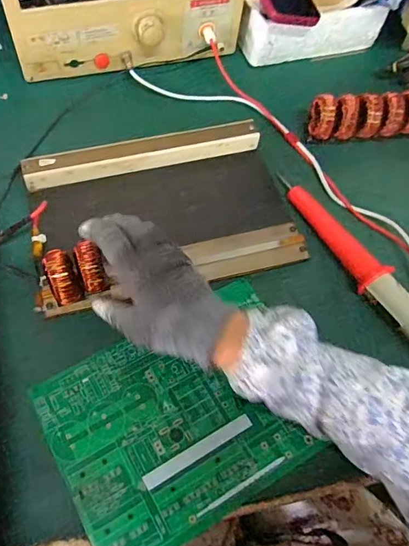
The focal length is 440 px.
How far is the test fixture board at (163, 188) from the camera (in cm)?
52.2
